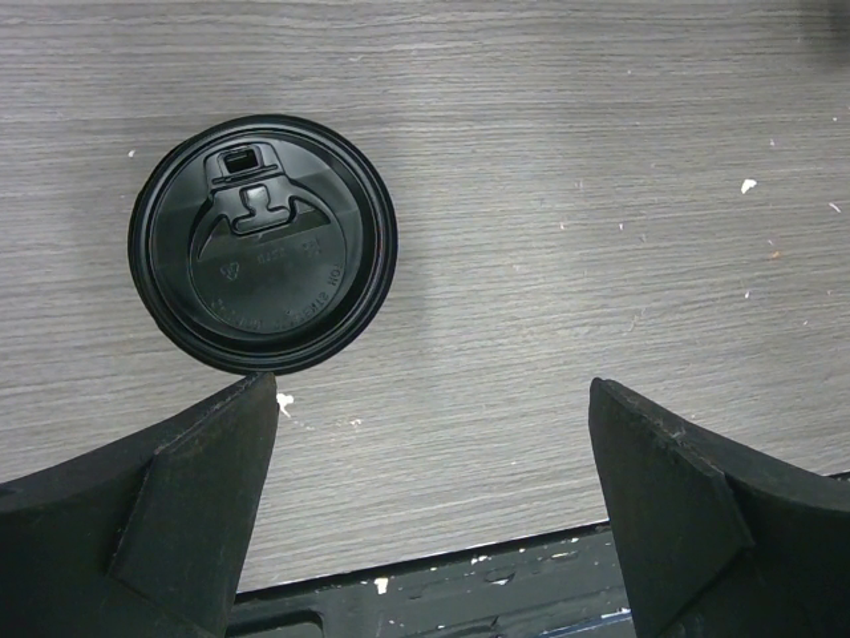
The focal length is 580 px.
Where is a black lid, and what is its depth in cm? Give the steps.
Pixel: (263, 233)
Edge pixels: (129, 244), (395, 244)
Apparent span = 395 − 129 = 266 px
True span ≈ 9.2 cm
Distance = focal length × true span ÷ apparent span = 580 × 9.2 ÷ 266 = 20.1 cm
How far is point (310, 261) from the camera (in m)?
0.215
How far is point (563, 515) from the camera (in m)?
0.332
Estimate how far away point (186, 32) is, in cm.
24.1
